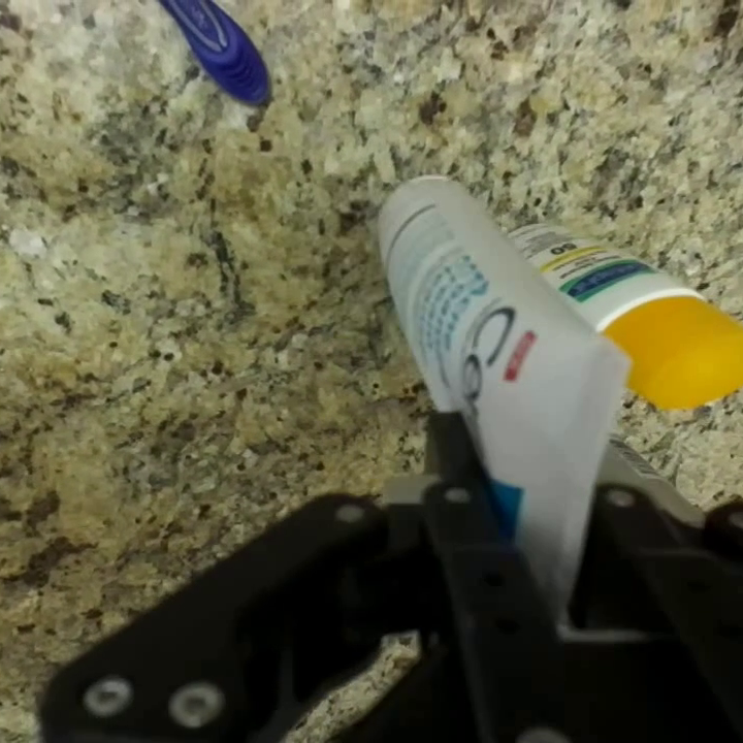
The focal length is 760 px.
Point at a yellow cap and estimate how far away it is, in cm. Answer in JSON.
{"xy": [699, 354], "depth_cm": 20.1}
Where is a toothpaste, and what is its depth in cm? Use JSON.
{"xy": [524, 369], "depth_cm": 12.6}
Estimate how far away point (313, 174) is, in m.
0.27
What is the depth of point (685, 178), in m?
0.30
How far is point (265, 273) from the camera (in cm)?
27.9
